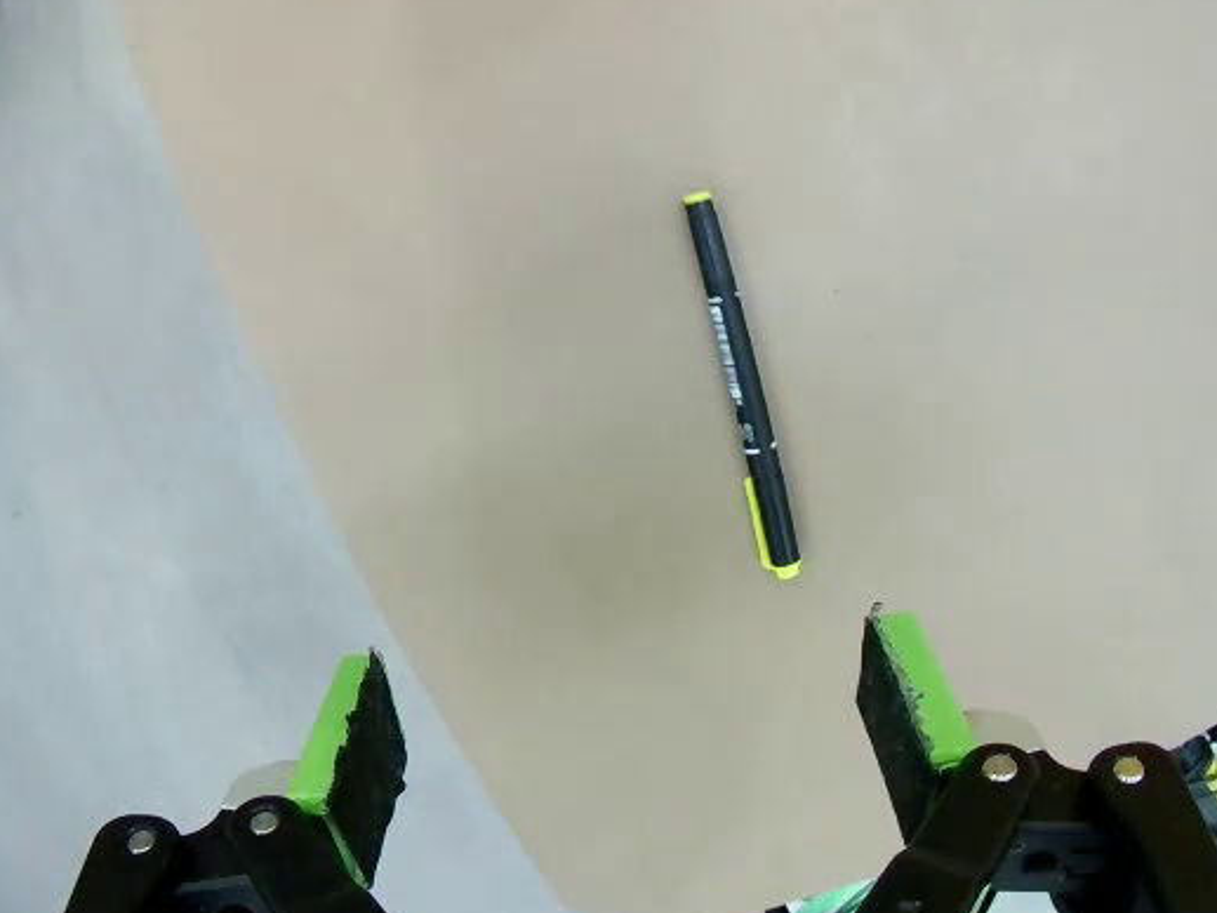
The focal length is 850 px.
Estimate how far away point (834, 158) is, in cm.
26.2
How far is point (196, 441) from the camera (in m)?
1.315
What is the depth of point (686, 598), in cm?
29.8
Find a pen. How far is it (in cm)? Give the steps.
Location: (740, 387)
Endpoints: (702, 191), (785, 578)
Apparent size = sqrt((785 - 702)^2 + (578 - 191)^2) = 396 px
Physical size ≈ 13.3 cm
Distance from the camera = focal length * physical size / apparent size = 850 * 13.3 / 396 = 28.5 cm
